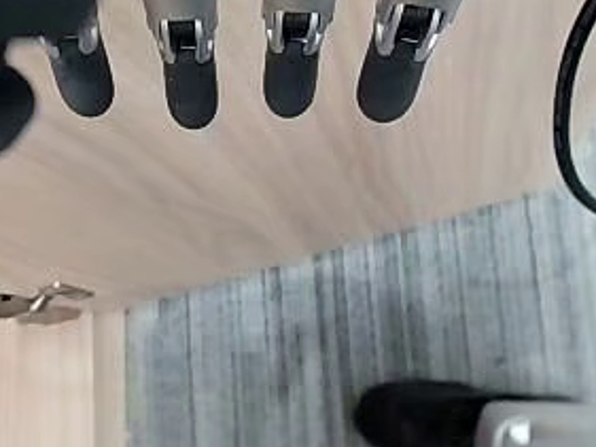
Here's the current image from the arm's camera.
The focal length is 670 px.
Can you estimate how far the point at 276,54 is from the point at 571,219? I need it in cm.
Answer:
approx. 49.5 centimeters
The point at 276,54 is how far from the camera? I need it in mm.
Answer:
approx. 176 millimeters
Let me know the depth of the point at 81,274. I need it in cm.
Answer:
approx. 47.9 centimeters
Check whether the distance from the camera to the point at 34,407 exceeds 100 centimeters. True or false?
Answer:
false
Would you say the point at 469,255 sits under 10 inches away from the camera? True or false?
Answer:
false
